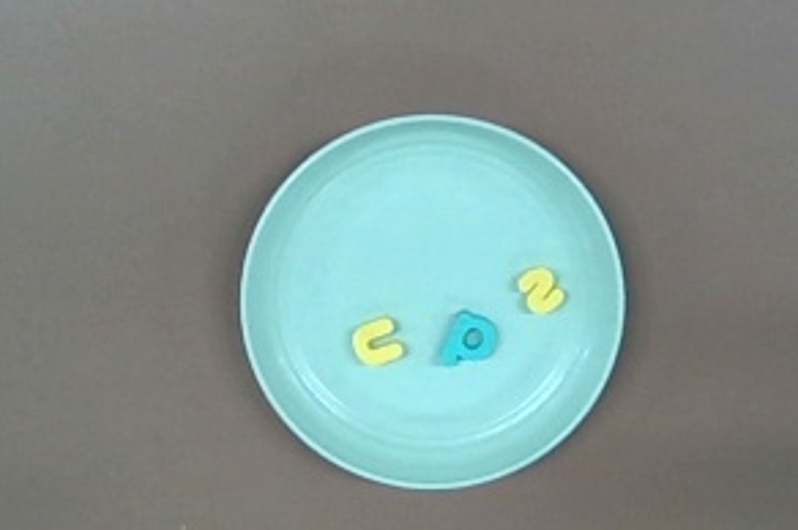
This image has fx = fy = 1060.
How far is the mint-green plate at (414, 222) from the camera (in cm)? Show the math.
Physical size ≈ 19.9 cm
Edge pixels: (241, 301), (624, 301)
Size in pixels = 624 - 241 = 383 px
Depth = focal length · physical size / size in pixels = 1060 · 19.9 / 383 = 55.1 cm
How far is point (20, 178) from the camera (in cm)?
55.8
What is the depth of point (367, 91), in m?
0.55
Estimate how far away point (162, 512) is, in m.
0.60
